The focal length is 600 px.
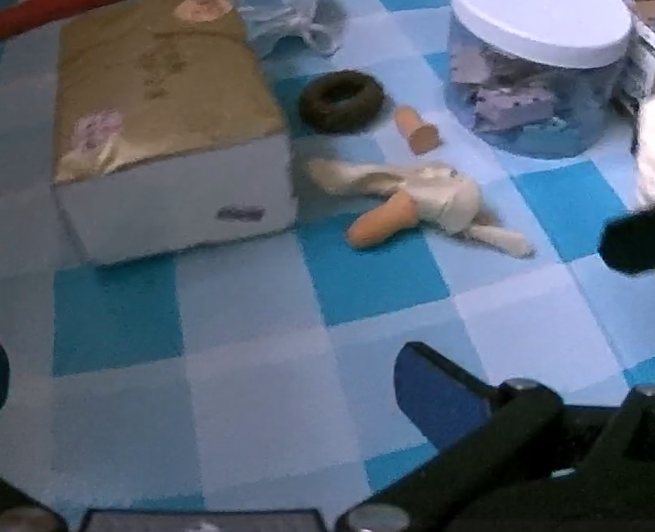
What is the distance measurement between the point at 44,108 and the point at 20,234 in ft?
0.342

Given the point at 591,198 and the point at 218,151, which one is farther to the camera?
the point at 591,198

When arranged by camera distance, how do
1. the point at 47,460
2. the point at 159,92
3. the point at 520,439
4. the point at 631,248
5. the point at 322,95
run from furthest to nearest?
the point at 322,95, the point at 159,92, the point at 47,460, the point at 631,248, the point at 520,439

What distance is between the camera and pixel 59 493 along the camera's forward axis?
7.59 inches

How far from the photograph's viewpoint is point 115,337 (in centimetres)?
23.6

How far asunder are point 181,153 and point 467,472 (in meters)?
0.176

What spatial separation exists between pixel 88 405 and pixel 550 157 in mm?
251

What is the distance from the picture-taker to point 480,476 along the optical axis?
0.248 ft

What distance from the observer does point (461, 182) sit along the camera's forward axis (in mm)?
254

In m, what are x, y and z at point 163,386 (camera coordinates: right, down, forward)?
(-0.062, 0.047, 0.223)

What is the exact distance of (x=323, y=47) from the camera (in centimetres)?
36.3

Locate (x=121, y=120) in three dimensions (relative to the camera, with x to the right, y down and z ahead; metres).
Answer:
(-0.082, -0.058, 0.225)

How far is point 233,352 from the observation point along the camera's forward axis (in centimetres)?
23.3

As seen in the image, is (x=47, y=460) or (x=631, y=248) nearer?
(x=631, y=248)

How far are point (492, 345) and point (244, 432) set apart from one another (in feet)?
0.336

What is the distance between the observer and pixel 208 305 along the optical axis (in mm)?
246

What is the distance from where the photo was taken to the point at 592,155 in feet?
0.992

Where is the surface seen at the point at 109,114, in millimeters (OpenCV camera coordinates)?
(-88, -62, 228)

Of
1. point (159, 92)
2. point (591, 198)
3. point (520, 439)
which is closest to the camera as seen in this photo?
point (520, 439)

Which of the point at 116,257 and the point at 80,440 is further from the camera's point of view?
the point at 116,257

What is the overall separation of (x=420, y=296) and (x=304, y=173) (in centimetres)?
8.9

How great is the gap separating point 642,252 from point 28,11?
1.448 ft

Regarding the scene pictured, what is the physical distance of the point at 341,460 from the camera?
20.7cm
